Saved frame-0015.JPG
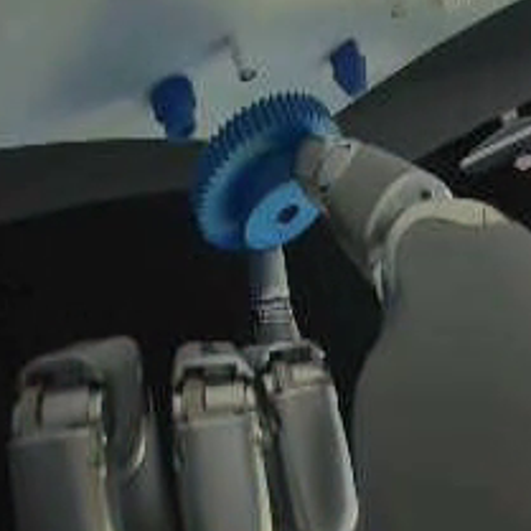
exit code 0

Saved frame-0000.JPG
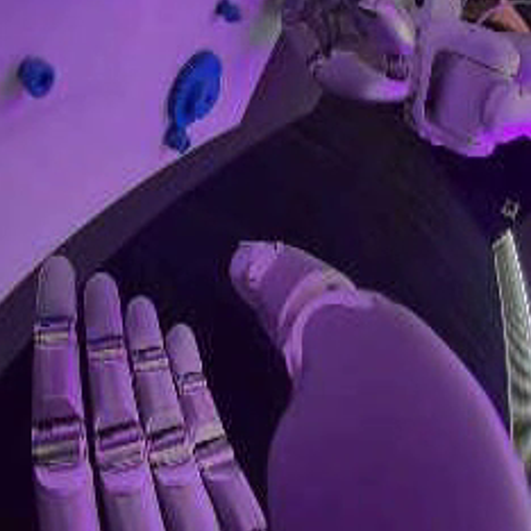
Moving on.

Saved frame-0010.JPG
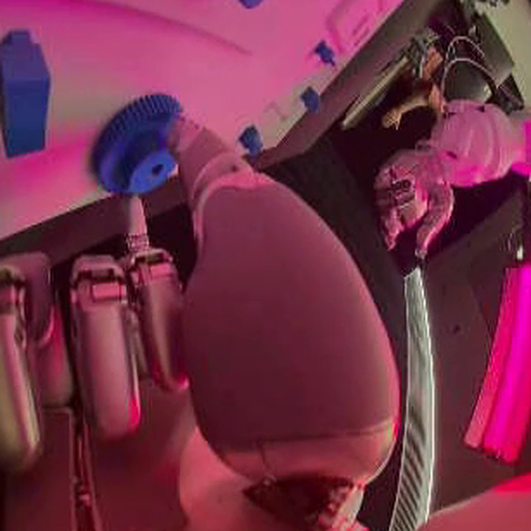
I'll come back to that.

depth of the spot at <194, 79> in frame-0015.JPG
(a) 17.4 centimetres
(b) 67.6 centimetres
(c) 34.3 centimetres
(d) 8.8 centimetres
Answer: a
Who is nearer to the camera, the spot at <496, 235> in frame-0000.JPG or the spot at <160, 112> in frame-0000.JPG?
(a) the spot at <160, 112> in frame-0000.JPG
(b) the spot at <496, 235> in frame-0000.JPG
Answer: a
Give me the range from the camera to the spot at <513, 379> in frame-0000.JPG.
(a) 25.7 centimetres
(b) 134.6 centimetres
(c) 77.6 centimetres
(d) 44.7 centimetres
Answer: b
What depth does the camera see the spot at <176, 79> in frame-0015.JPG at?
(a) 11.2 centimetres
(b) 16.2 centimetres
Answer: b
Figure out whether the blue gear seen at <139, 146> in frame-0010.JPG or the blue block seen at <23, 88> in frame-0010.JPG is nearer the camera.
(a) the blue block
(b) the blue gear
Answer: a
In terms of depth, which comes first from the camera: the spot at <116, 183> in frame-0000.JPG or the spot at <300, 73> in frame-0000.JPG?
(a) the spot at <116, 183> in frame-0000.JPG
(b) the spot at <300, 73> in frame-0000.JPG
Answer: a
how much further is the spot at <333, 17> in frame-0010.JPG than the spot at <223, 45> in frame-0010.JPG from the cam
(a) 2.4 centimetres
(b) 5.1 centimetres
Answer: b
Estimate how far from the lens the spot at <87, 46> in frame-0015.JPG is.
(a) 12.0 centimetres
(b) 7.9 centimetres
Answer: a
